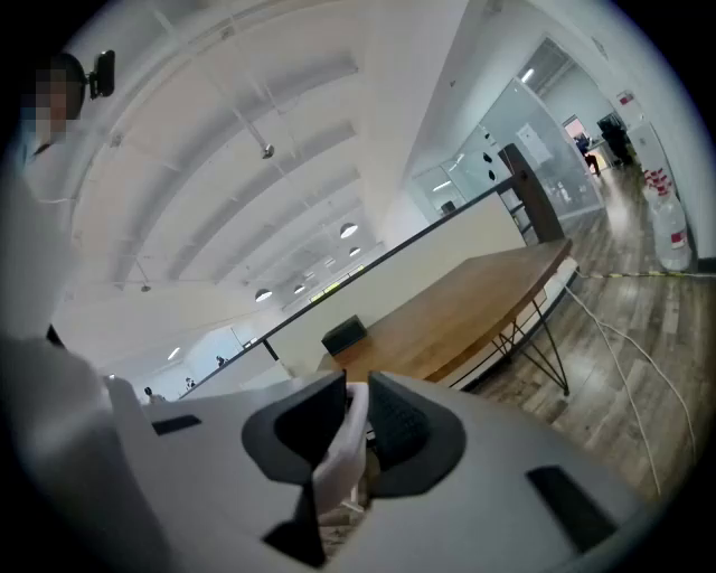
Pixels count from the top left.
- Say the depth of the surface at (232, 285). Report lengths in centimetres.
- Roughly 449.1 centimetres
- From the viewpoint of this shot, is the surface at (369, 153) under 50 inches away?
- No
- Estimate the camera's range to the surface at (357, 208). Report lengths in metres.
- Roughly 4.971 metres
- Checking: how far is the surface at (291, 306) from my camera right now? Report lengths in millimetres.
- Roughly 6186 millimetres
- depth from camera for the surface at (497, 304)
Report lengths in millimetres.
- Roughly 343 millimetres
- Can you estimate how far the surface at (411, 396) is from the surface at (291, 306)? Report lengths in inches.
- Roughly 263.9 inches
